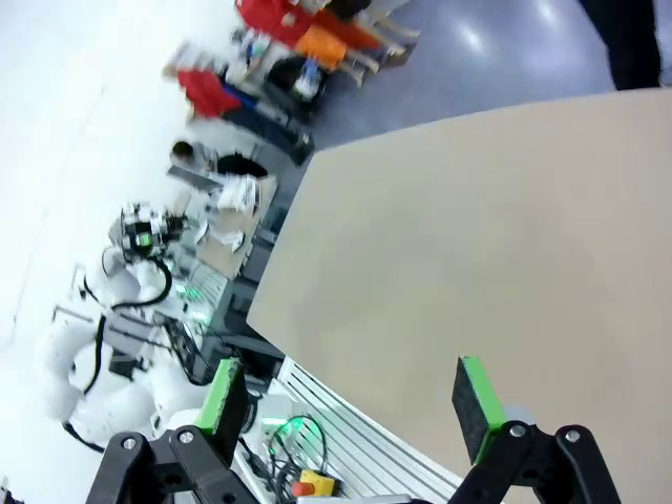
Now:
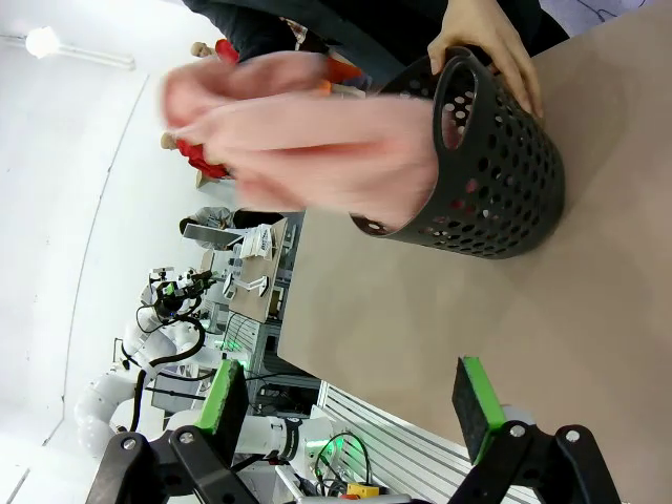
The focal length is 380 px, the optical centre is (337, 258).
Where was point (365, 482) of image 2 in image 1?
[320, 471]
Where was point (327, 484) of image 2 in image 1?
[278, 465]
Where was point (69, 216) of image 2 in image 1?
[53, 134]
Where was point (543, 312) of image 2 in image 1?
[554, 357]
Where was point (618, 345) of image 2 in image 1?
[622, 409]
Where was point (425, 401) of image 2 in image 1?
[409, 414]
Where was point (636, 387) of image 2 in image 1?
[630, 452]
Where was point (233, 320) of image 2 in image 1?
[199, 270]
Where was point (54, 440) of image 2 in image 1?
[0, 361]
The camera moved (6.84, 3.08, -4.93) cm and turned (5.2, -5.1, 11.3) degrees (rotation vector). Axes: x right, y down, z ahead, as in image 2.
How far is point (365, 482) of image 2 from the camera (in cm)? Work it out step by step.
Match in image 1: (320, 471)
Lens distortion: too large to triangulate
Estimated depth: about 84.6 cm
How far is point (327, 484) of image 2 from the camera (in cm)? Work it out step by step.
Match in image 1: (278, 465)
Lens distortion: too large to triangulate
Estimated depth: about 96.3 cm
